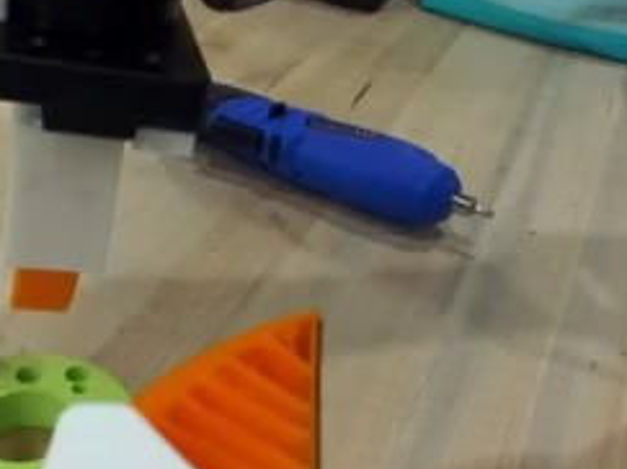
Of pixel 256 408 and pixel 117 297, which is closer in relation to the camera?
pixel 256 408

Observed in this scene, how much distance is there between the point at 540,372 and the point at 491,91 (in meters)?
0.34

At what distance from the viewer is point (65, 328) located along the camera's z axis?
43.1 cm

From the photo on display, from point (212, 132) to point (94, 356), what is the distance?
0.648 feet

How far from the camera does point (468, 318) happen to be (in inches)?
18.78

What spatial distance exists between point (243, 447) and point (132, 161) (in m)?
0.46

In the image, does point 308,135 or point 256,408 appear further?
point 308,135

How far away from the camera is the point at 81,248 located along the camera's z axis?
0.29 metres

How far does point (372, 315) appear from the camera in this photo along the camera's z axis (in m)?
0.47

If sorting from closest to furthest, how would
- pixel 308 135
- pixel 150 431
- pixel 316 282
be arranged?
pixel 150 431
pixel 316 282
pixel 308 135

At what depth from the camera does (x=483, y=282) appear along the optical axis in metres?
0.51

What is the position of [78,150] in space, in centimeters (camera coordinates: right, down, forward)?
(-6.9, -2.5, 27.9)

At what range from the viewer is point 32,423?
371 mm

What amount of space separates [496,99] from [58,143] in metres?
0.50

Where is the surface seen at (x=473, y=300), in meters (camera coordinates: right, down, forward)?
(0.084, 0.035, 0.491)

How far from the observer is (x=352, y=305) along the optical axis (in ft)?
1.55

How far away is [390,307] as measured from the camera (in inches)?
18.71

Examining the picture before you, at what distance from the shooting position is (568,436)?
411mm

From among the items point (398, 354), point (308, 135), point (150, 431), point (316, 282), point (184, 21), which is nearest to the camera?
point (150, 431)

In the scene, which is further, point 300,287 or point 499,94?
point 499,94

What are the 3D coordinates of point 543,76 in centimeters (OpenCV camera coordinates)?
(18.7, -12.8, 77.7)

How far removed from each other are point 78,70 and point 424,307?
263 mm

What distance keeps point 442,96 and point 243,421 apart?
23.92 inches
